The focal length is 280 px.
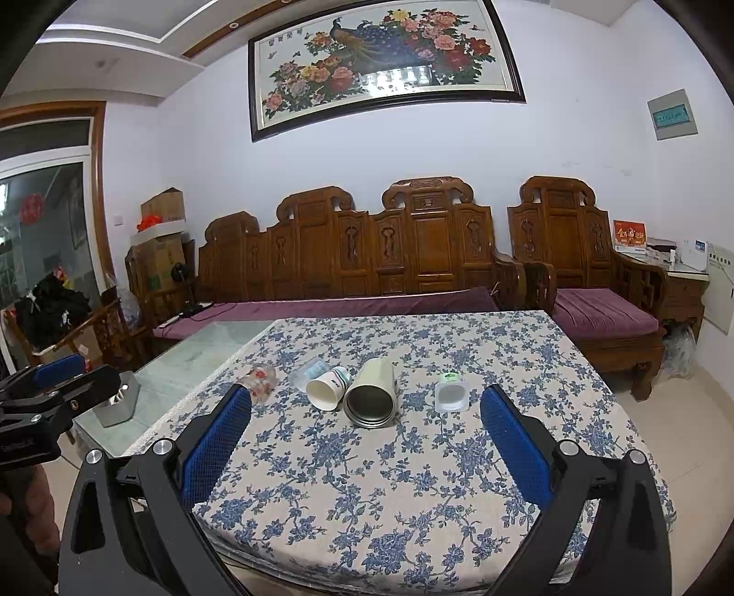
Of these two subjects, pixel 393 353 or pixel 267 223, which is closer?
pixel 393 353

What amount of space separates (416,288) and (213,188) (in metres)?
1.73

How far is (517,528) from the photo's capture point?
9.12 inches

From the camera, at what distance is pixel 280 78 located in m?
1.43

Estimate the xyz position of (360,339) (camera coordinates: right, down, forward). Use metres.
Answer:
(-0.014, 0.089, 0.825)

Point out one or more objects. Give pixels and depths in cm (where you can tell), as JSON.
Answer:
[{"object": "small white-green cup", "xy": [451, 392], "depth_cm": 47.0}, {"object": "clear plastic cup", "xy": [308, 372]}, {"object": "cream metal tumbler", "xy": [372, 395], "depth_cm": 49.1}, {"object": "white paper cup", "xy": [326, 389], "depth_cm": 52.4}, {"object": "armchair", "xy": [597, 294], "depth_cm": 112.6}]

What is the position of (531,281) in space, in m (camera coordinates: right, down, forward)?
(0.695, -0.118, 1.031)

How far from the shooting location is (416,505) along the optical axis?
1.006ft

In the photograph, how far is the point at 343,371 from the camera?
0.58 meters

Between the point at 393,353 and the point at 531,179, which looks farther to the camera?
the point at 531,179

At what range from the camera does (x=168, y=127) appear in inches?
69.12

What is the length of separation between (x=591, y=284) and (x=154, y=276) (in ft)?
9.67

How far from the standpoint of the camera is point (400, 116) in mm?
1394

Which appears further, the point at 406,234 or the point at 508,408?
the point at 406,234

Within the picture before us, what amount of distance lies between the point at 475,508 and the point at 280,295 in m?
1.73

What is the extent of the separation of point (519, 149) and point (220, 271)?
7.265ft

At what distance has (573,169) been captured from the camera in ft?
3.94

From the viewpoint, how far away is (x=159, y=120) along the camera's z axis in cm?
175.2
